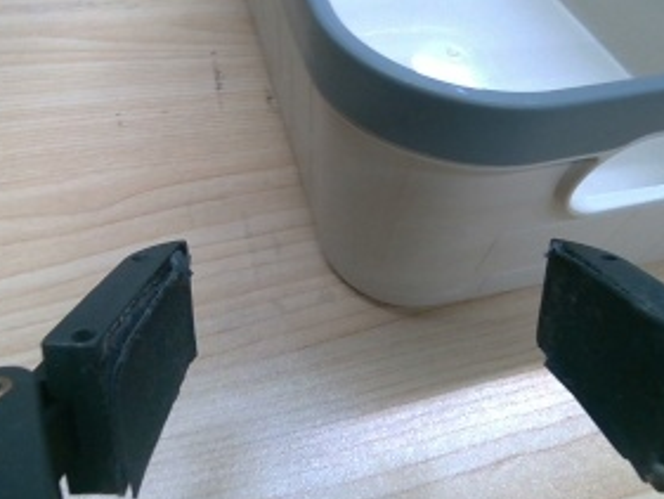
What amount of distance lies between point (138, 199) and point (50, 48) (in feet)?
0.352

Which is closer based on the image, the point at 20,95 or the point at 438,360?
the point at 438,360

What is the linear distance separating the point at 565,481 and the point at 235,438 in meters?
0.091

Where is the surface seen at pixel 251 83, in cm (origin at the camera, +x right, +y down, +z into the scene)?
(-3.6, -7.5, 23.0)

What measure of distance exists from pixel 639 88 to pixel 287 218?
0.118m

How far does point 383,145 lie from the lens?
107mm

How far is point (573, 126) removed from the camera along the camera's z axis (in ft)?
0.320

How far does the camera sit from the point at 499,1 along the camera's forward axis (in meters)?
0.288

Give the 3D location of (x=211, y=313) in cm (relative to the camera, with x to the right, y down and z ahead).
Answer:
(-3.8, 2.0, 16.2)

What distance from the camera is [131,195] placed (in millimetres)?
186

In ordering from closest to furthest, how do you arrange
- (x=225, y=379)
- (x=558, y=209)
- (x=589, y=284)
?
(x=589, y=284) → (x=558, y=209) → (x=225, y=379)

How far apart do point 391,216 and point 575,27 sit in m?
0.221

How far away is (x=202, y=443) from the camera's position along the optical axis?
13.9 centimetres

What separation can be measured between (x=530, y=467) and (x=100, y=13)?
0.890ft

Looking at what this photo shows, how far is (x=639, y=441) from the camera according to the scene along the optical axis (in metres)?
0.076

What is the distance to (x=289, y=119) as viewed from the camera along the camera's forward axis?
7.77 inches

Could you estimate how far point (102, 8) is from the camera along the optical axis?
25.4 cm

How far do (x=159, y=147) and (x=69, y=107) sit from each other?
4.6 cm

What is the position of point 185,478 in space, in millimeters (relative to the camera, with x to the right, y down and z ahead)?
(-38, 60, 133)

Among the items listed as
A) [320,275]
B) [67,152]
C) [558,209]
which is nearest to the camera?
[558,209]

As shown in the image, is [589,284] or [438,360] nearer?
[589,284]

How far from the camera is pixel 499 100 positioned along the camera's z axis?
0.091 metres
